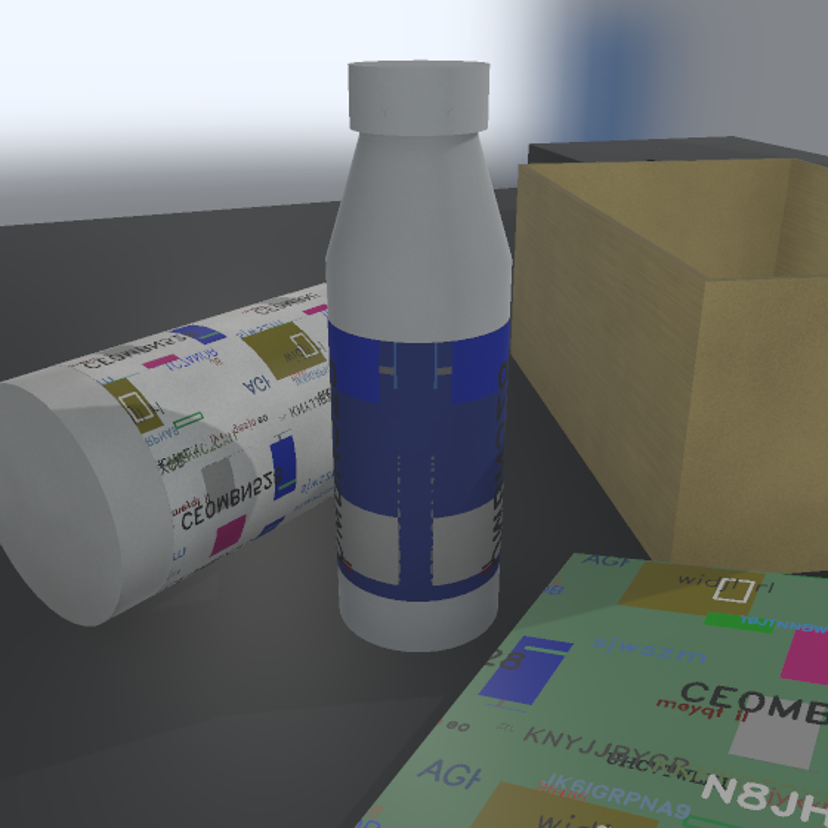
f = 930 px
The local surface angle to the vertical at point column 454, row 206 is 17°.
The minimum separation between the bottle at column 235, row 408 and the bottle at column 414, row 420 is 0.016 m.
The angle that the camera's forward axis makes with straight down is 67°.
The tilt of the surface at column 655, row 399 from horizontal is 90°.
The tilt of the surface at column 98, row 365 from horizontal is 2°.
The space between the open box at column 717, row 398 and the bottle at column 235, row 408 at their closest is 0.034 m.
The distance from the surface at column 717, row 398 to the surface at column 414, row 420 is 0.084 m.
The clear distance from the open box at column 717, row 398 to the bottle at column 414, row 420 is 0.049 m.
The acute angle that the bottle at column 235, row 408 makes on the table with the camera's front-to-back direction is 38°.
